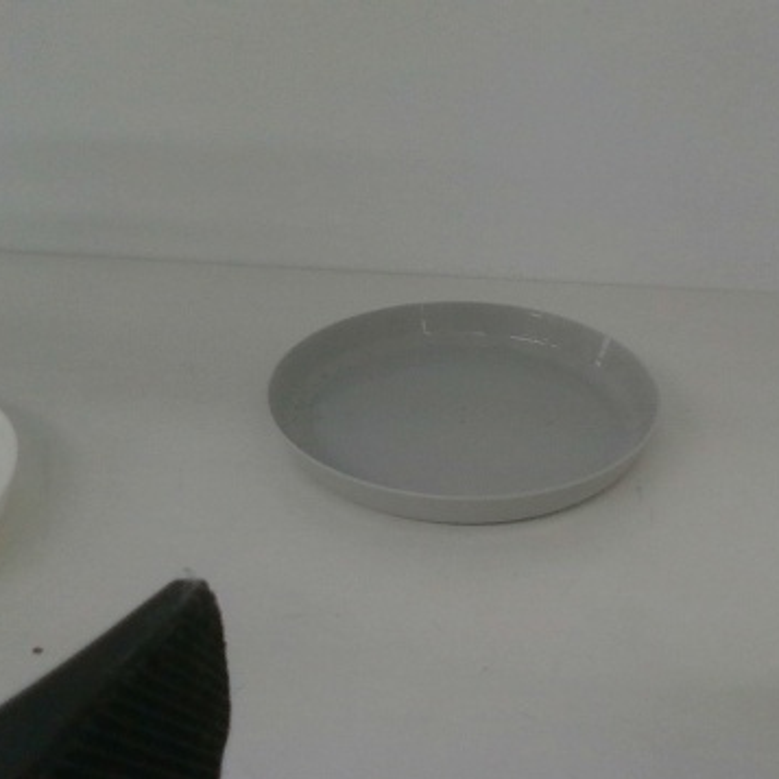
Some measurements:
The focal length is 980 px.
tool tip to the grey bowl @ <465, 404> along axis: 35cm.
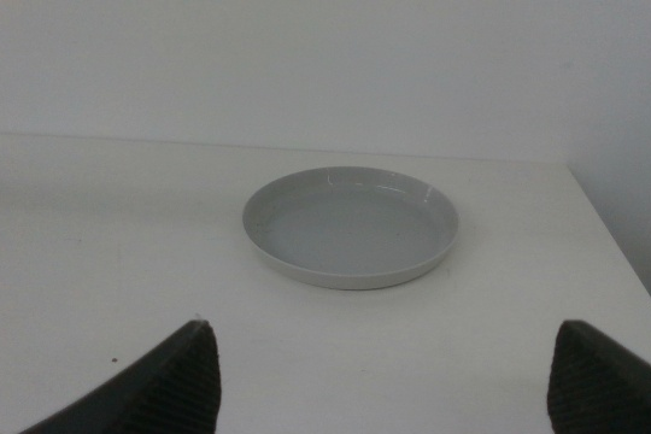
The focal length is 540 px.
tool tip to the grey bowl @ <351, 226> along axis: 35cm.
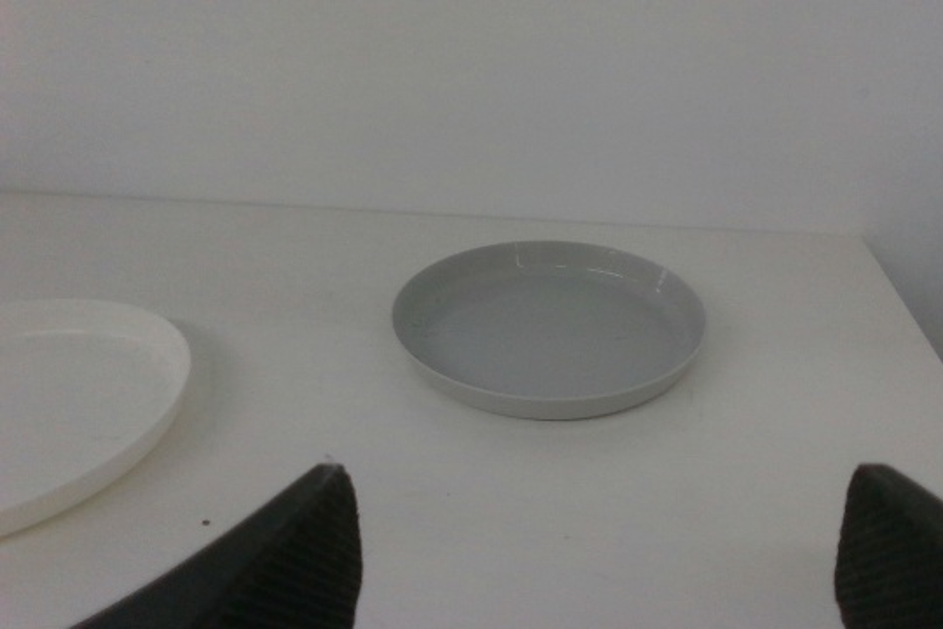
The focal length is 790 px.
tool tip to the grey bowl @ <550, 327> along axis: 35cm.
